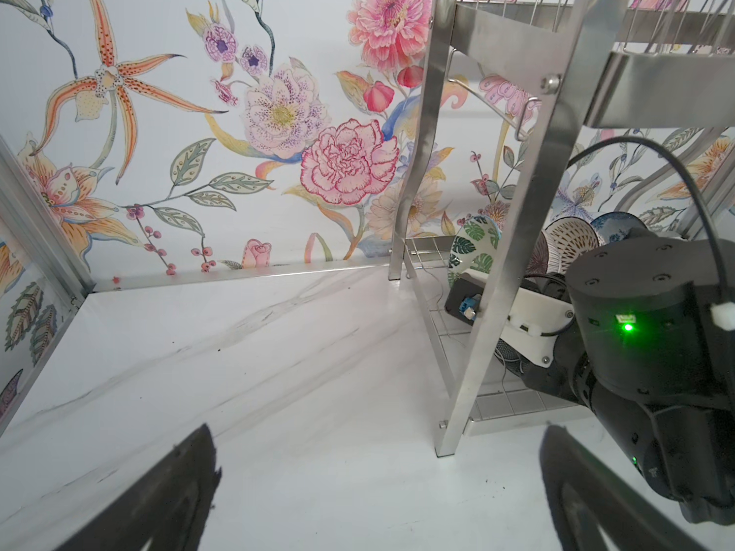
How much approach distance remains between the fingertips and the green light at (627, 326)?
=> About 6.4 centimetres, forward only.
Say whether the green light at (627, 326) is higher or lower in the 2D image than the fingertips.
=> In the 2D image, the green light at (627, 326) appears higher than the fingertips.
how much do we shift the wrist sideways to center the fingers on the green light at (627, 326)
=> 11.9 centimetres to the right or so.
